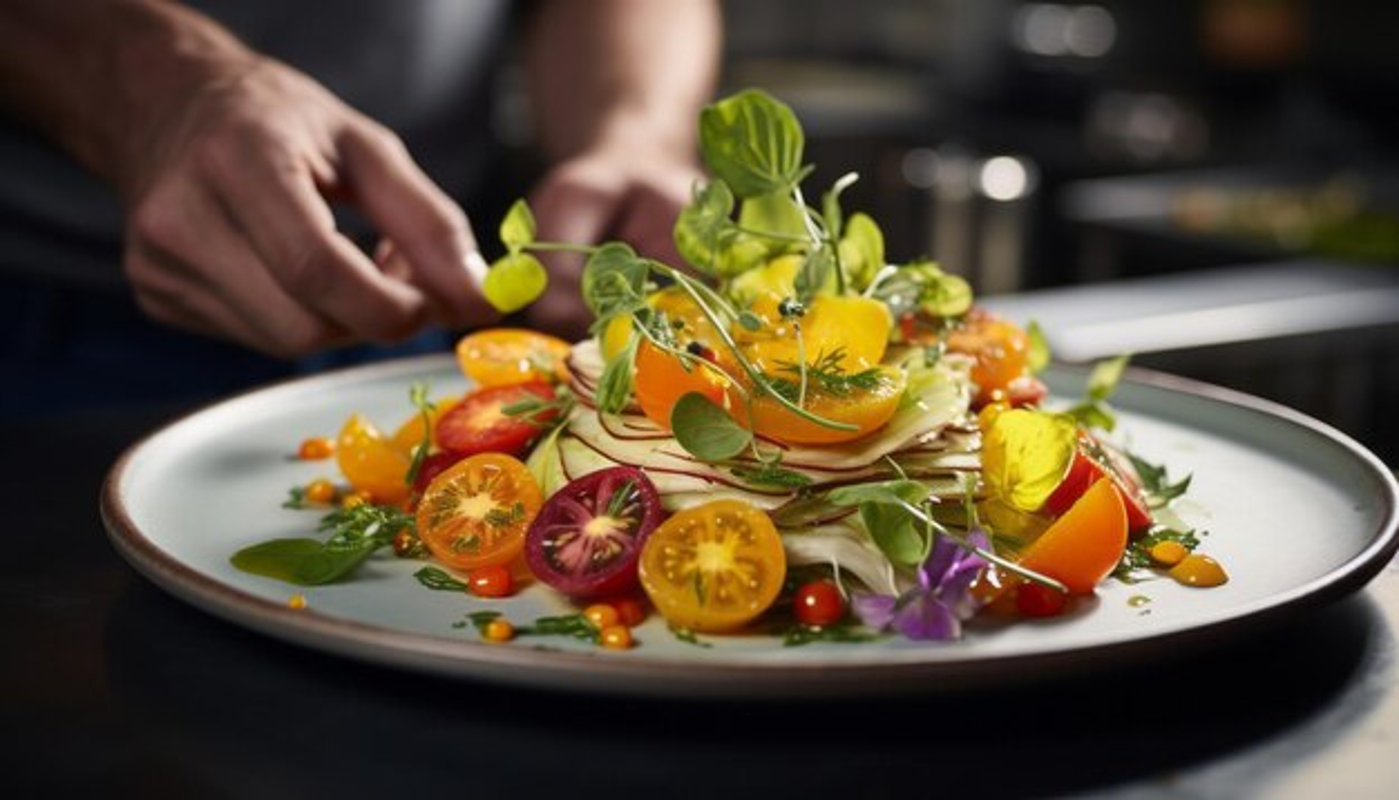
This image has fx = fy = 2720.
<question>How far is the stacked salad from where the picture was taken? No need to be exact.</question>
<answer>around 60 cm</answer>
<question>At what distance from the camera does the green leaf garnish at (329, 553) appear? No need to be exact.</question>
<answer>around 60 cm</answer>
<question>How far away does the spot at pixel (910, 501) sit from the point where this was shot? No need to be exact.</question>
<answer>around 58 cm</answer>
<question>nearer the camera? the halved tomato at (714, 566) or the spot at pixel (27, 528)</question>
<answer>the halved tomato at (714, 566)</answer>
